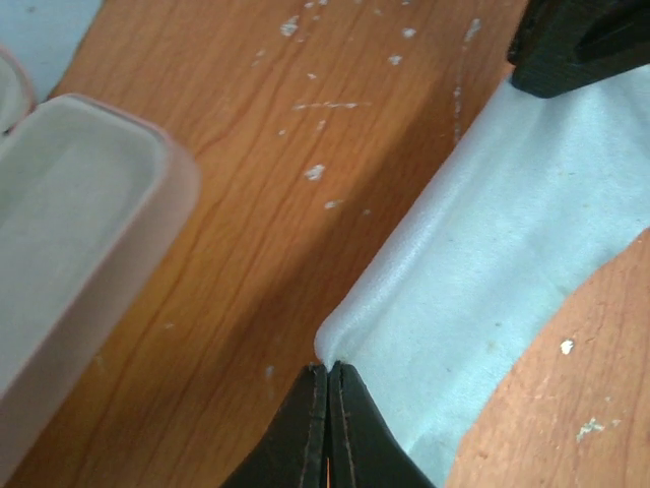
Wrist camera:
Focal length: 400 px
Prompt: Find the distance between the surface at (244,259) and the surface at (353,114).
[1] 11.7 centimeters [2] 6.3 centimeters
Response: 2

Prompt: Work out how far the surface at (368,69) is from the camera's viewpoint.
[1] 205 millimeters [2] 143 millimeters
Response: 2

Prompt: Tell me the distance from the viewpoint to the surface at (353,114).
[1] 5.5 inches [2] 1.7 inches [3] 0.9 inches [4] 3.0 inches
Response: 1

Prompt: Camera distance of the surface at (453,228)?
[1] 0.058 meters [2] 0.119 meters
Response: 2

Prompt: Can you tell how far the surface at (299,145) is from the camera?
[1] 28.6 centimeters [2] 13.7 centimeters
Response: 2

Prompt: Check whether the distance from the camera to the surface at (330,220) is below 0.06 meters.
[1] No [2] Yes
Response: 1

